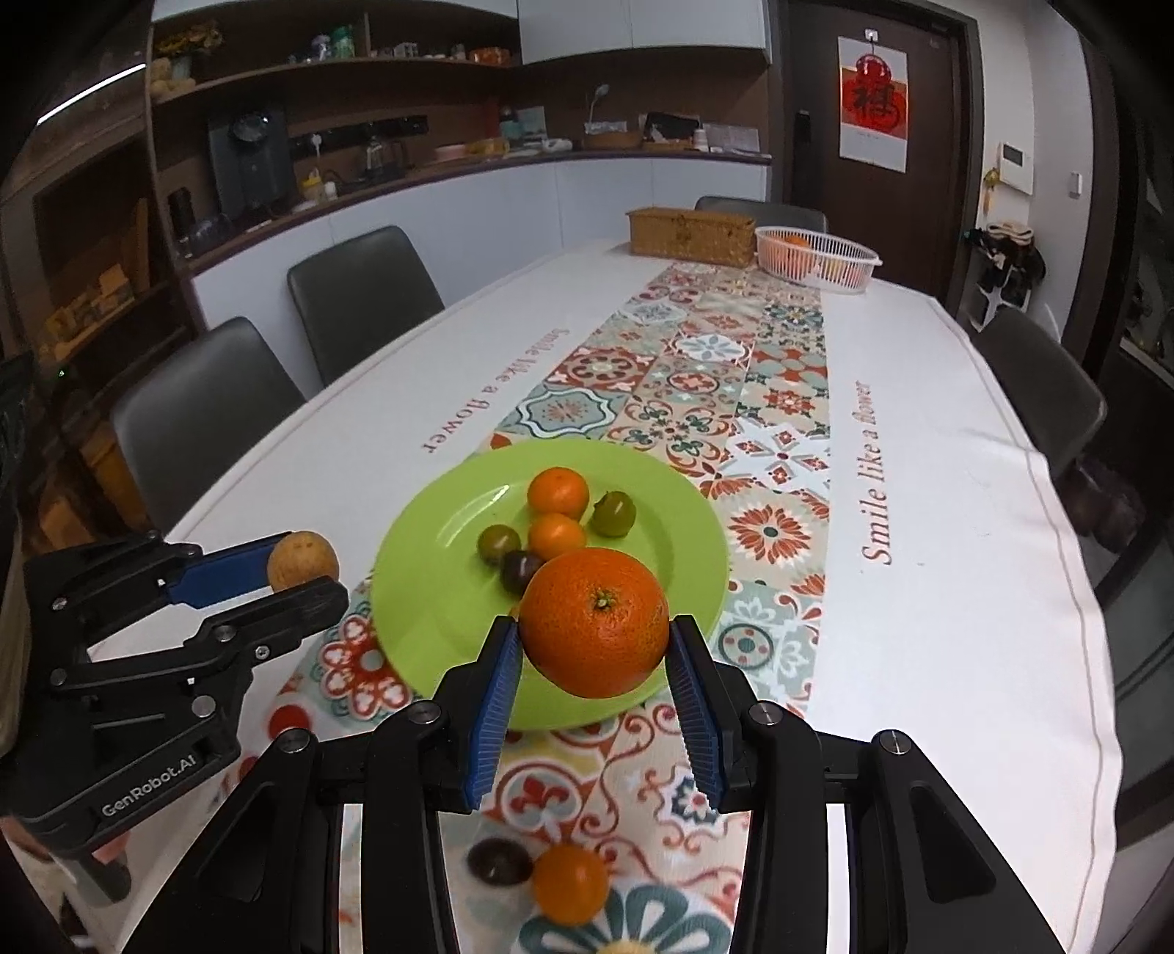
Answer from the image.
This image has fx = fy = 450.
Can the hand, opened 2.6 inches, get around the large orange @ (x=593, y=614)?
A) No
B) Yes
Answer: B) Yes
please estimate depth for the tan round fruit @ (x=303, y=555)
A) 5.3 inches
B) 3.2 inches
Answer: A) 5.3 inches
Which has the lower depth value, the wicker box or the green plate?
A) the green plate
B) the wicker box
Answer: A) the green plate
